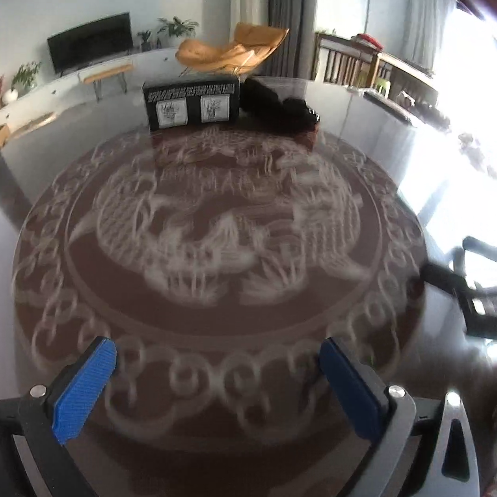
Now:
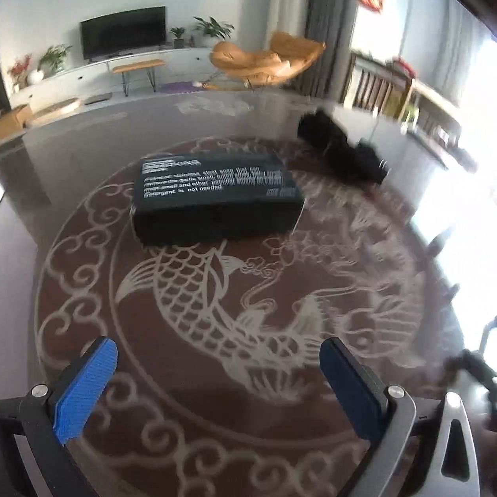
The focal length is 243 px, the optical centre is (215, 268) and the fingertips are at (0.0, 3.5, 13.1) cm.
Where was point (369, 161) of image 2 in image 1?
[298, 112]
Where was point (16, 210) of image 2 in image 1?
out of view
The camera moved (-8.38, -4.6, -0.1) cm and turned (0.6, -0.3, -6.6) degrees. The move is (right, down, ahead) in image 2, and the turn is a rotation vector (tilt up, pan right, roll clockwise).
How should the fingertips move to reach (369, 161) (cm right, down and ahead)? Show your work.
Match in image 1: (298, 112)
Lens distortion: too large to triangulate
Depth by eye ≈ 20.7 cm
Right of the camera ≈ 16.9 cm
Down from the camera ≈ -11.8 cm
Offset = (right, down, depth) - fingertips = (16.9, -11.8, 20.7) - (0.0, 3.5, 13.1) = (16.9, -15.3, 7.6) cm
Between the fingers? no
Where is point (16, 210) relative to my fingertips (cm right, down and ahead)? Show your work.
Match in image 1: out of view, so can't triangulate
Depth by eye ≈ 18.2 cm
Right of the camera ≈ -20.4 cm
Down from the camera ≈ -6.0 cm
Offset = (right, down, depth) - fingertips = (-20.4, -6.0, 18.2) - (0.0, 3.5, 13.1) = (-20.4, -9.5, 5.1) cm
Between the fingers? no
